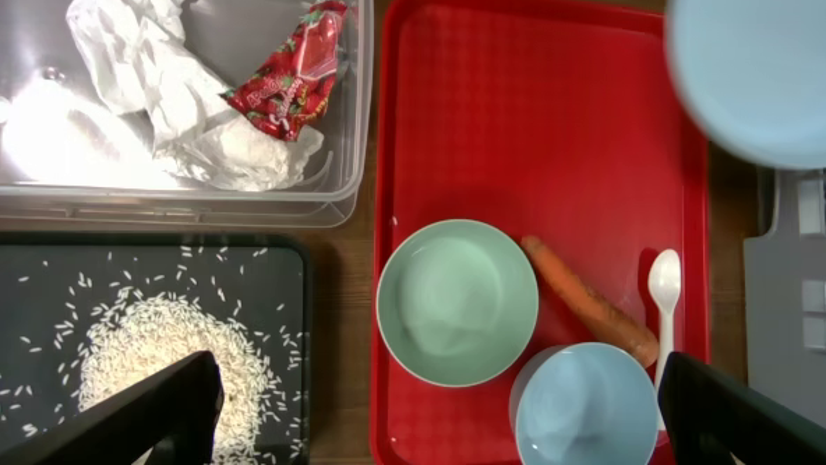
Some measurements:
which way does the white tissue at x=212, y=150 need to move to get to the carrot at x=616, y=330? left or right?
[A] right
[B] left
A
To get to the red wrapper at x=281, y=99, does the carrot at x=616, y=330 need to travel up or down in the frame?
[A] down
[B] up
B
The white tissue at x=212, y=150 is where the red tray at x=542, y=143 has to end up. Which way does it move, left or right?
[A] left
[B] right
A
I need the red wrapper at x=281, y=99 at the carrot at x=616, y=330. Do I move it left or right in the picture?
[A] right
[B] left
A
